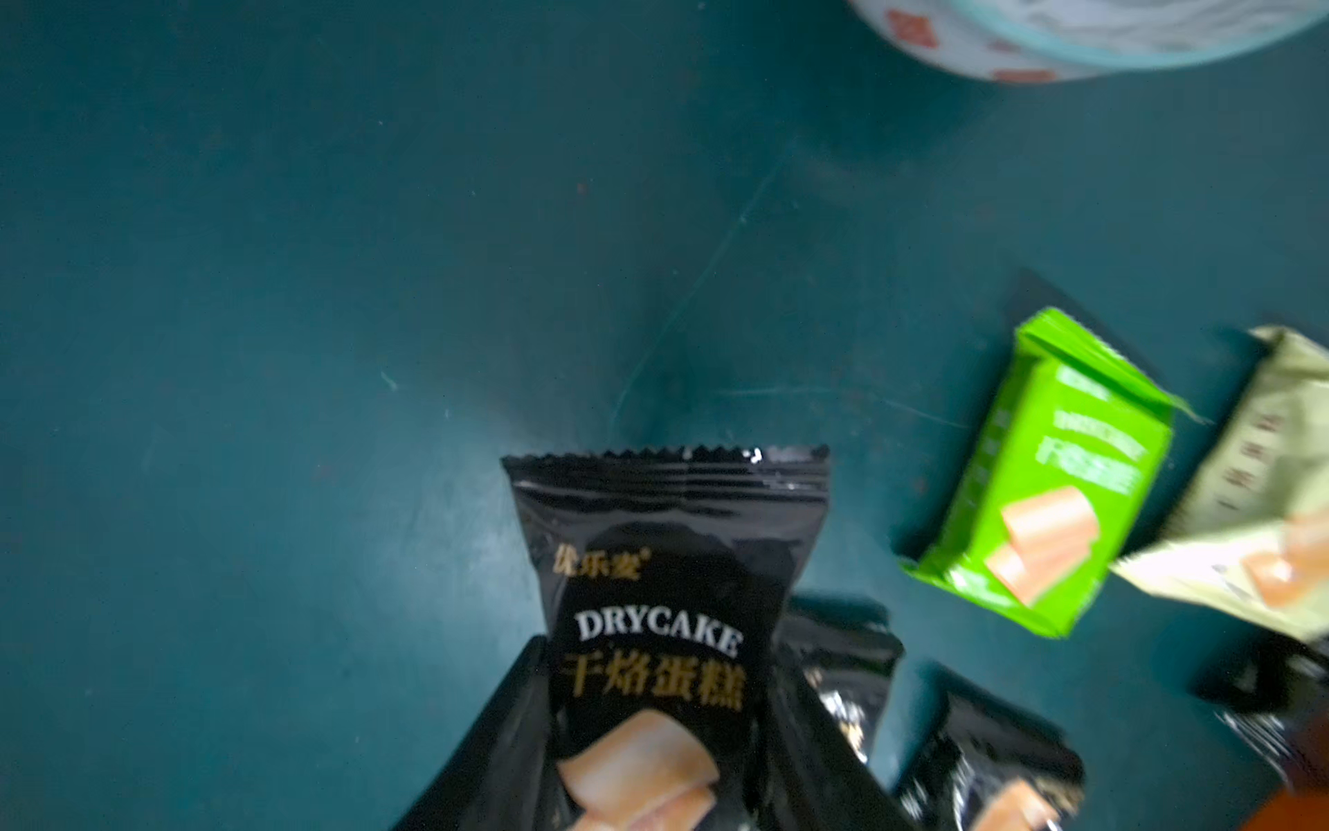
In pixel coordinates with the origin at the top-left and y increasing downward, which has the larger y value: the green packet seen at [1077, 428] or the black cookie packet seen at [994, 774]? the black cookie packet
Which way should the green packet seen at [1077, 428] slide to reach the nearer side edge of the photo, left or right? right
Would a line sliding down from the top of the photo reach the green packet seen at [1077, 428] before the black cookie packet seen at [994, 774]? yes
